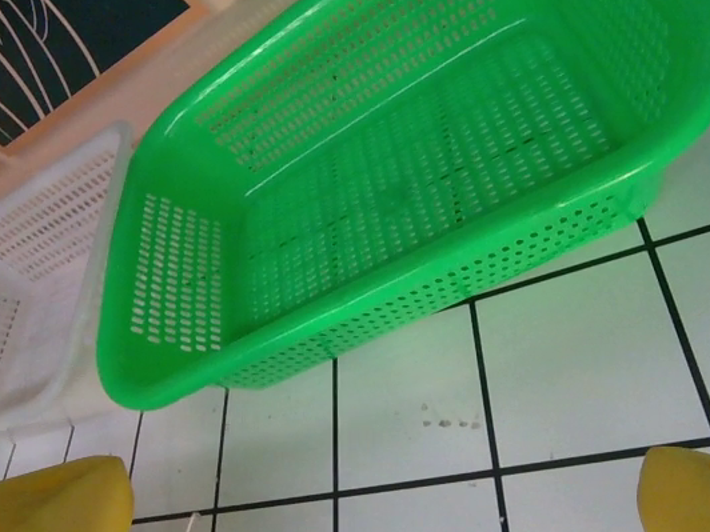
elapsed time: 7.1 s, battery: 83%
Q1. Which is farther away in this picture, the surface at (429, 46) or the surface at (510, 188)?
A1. the surface at (429, 46)

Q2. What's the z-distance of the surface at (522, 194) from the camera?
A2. 0.321 meters

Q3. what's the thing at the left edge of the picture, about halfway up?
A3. it's a white plastic basket with slotted holes.

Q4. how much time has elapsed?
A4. 7.1 seconds have elapsed.

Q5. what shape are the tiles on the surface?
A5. the tiles are square.

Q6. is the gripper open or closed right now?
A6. it's open, with its two yellow fingertips far apart.

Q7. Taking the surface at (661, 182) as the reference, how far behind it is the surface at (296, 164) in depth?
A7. 0.184 meters

